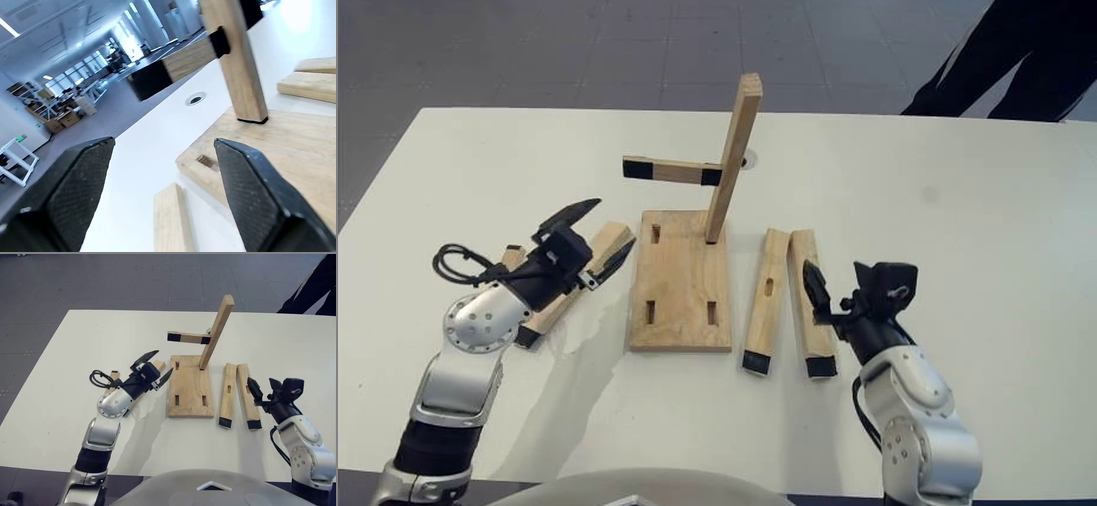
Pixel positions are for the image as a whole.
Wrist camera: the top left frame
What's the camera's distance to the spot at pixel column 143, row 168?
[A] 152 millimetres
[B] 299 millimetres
[B] 299 millimetres
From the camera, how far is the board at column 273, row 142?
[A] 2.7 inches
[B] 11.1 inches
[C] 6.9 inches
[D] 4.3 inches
[C] 6.9 inches
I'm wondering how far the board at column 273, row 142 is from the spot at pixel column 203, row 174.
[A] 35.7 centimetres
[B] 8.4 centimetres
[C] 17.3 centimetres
[B] 8.4 centimetres
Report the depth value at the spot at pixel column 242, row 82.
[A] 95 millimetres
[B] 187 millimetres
[B] 187 millimetres
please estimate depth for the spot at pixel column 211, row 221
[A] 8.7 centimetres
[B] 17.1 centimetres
[B] 17.1 centimetres
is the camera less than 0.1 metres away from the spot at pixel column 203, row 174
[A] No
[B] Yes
[A] No
